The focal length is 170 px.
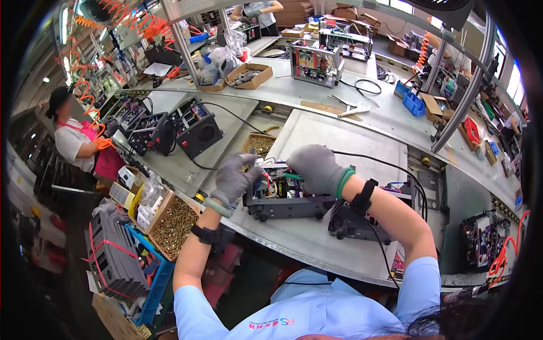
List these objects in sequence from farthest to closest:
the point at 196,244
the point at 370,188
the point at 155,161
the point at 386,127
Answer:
the point at 155,161, the point at 386,127, the point at 196,244, the point at 370,188

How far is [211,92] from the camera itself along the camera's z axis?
40.37 inches

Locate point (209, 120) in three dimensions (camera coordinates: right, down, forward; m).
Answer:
(-0.250, -0.188, 0.682)

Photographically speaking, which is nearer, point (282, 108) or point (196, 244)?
point (196, 244)

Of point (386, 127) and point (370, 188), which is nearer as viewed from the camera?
point (370, 188)

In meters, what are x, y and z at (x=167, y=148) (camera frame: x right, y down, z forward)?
(-0.537, -0.091, 0.801)

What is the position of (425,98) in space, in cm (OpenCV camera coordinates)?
(91.6, -39.5, 64.4)

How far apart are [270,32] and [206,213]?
196.4 centimetres

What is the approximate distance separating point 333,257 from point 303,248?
0.332 feet

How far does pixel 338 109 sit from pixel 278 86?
38.9 cm

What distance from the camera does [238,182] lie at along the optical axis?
1.269ft

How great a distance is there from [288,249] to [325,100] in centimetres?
72.7

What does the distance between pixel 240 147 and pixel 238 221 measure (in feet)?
1.188

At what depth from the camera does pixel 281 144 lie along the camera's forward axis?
72.0cm

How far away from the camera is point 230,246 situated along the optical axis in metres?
0.868

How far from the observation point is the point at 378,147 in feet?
2.143

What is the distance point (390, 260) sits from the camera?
0.413m

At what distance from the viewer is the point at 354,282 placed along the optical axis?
1.341 ft

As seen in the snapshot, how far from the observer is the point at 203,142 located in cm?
73.9

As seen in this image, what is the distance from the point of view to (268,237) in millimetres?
534

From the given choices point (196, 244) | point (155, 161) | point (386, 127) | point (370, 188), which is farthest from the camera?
point (155, 161)

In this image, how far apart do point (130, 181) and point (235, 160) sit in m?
0.715

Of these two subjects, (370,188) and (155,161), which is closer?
(370,188)
